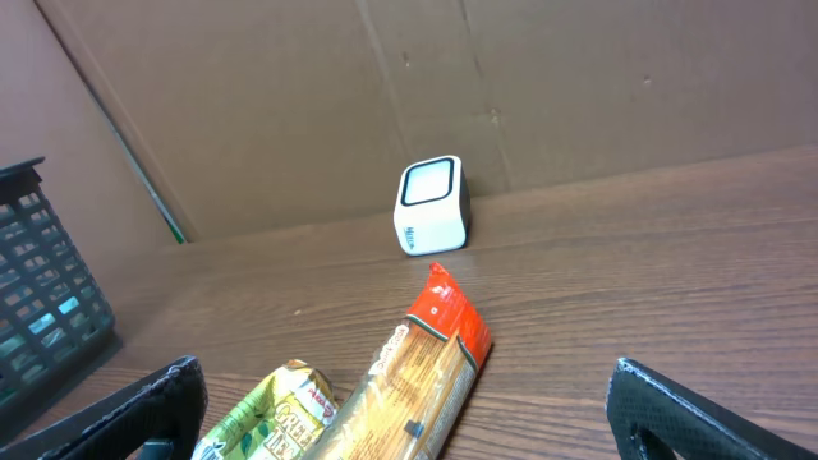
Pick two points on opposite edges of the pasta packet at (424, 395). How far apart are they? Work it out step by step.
True size ~ 7.0 cm
Edge pixels: (373, 362), (456, 417)
Size in pixels = sqrt((456 - 373)**2 + (417 - 362)**2) = 100 px
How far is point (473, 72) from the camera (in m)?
0.57
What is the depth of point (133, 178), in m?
1.04
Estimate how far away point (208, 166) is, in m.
0.89
